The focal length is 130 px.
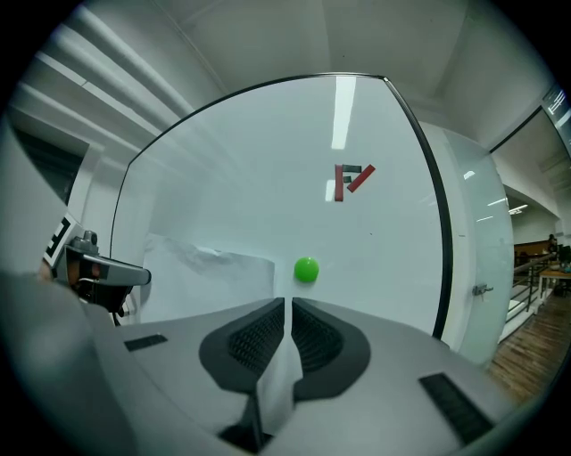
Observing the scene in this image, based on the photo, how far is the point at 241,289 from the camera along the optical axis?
176 millimetres

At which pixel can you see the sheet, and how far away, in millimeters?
(210, 276), 190 millimeters

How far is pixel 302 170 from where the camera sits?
0.616ft

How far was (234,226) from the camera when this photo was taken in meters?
0.197

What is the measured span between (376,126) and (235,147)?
259 millimetres

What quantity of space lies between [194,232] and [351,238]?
0.829 feet

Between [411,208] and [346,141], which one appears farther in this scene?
[346,141]

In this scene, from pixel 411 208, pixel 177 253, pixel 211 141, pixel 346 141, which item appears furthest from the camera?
pixel 211 141

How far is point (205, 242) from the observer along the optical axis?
0.206 m

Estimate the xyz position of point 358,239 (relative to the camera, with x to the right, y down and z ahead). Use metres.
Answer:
(0.089, 0.013, 0.155)

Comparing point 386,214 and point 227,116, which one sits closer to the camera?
point 386,214

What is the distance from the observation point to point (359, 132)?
17.7cm

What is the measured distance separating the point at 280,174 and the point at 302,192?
1.87 inches

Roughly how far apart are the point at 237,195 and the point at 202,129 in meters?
0.264

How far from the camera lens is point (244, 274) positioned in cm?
17.9

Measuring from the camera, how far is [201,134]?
0.272 m

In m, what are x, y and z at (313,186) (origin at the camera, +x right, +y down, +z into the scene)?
(0.037, -0.059, 0.180)

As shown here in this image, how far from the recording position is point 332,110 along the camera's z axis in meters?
0.196
